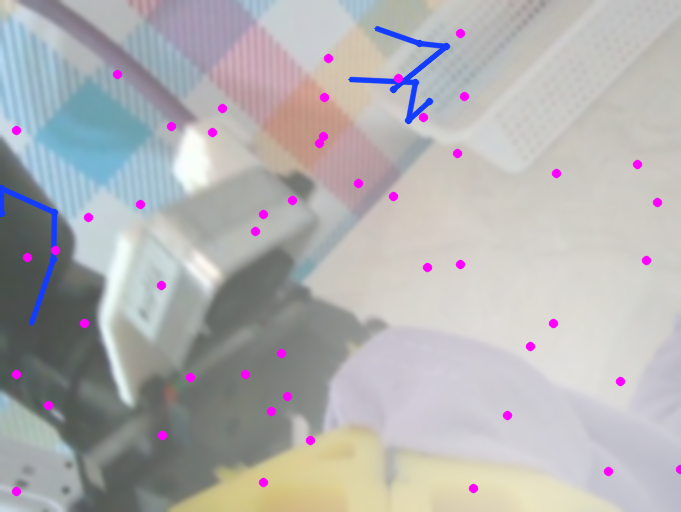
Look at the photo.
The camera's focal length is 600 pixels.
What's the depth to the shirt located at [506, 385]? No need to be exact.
4 inches

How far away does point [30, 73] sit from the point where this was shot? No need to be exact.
24 inches

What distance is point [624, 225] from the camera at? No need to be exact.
19 inches

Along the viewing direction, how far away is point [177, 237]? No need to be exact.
5 inches

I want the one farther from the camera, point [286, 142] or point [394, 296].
point [286, 142]

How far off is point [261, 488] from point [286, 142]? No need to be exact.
28 inches

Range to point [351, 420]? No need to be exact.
3 inches

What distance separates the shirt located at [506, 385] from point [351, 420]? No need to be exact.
1 inch

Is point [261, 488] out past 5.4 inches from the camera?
no

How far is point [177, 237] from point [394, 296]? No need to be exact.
20 inches

